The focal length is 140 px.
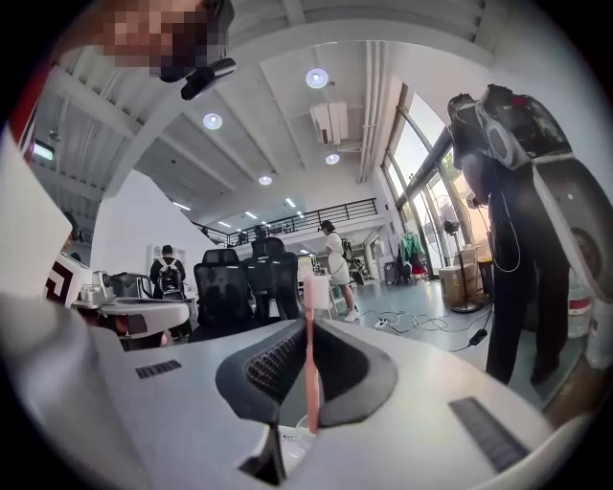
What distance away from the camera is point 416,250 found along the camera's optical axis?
11.573ft

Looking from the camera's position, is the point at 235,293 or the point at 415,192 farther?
the point at 415,192

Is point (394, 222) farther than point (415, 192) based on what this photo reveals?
Yes

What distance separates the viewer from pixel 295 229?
704.8cm

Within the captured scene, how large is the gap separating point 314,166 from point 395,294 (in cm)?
658.7

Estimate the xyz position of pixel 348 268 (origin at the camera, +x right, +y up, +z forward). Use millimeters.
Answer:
(607, -349, 2290)

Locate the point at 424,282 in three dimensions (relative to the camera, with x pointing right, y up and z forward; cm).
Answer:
(318.5, -100.1, 336.1)

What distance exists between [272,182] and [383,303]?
7327mm

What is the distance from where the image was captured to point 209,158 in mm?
4990

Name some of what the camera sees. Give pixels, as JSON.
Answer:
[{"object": "pink toothbrush", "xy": [311, 374]}]

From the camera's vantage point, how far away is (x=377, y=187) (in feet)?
18.08

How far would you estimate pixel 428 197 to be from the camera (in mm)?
2954

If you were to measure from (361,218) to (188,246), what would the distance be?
6.51 metres

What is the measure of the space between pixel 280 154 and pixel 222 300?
6.69 m

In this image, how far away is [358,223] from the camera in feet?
20.19

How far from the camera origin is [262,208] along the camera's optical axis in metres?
7.37

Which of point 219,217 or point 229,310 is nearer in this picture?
point 229,310

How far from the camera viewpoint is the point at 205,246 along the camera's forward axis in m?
4.15
